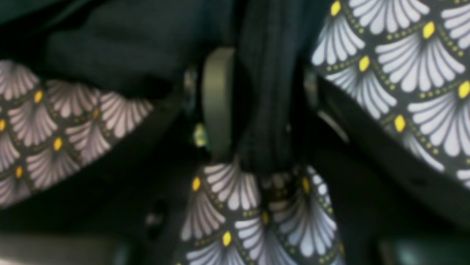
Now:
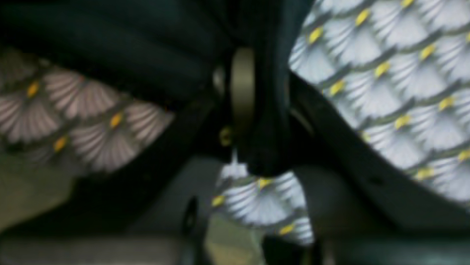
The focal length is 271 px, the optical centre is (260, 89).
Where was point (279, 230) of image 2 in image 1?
out of view
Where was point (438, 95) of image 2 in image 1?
out of view
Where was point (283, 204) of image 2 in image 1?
out of view
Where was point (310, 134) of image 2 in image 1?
on the gripper
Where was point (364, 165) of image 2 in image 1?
on the gripper
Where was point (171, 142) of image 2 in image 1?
on the gripper
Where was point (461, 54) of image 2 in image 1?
out of view
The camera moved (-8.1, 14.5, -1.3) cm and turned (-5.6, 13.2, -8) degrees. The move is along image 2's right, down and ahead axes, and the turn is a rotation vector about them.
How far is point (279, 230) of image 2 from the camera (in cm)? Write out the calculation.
In image 1: out of view, so can't triangulate
Depth by eye ≈ 13.7 cm
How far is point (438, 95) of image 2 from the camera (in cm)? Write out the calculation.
In image 1: out of view, so can't triangulate
Depth by eye ≈ 14.4 cm
